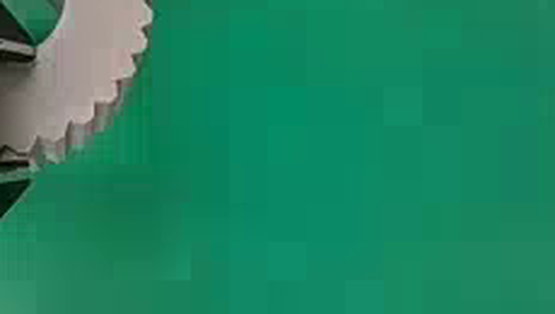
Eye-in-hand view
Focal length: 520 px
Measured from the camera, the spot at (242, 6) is 32.0 cm away.
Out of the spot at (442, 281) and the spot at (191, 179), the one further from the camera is the spot at (442, 281).
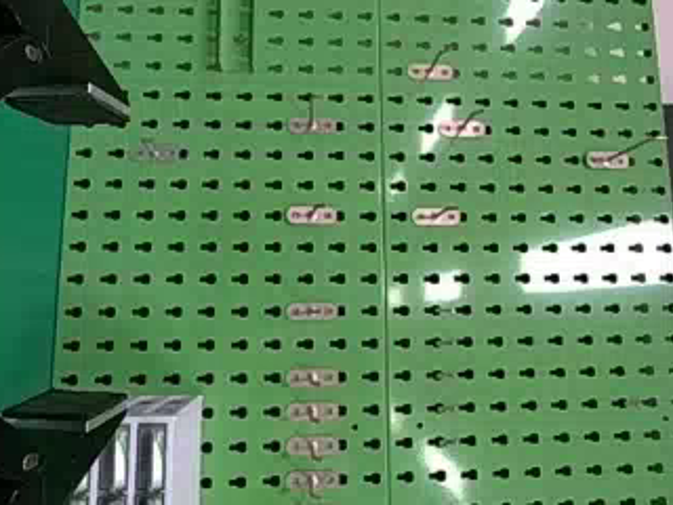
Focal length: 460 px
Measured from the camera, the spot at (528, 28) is 79.6 cm away.
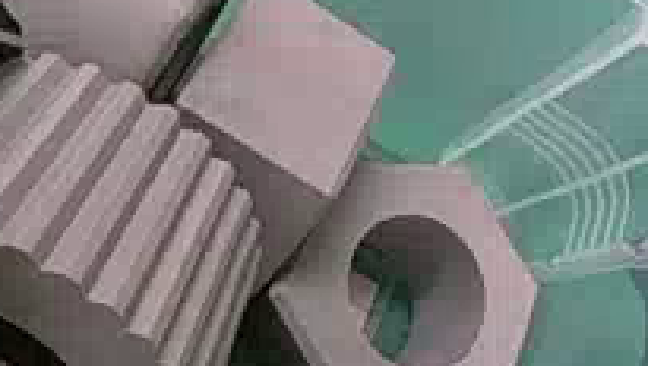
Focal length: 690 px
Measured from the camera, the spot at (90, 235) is 13.4 cm away.
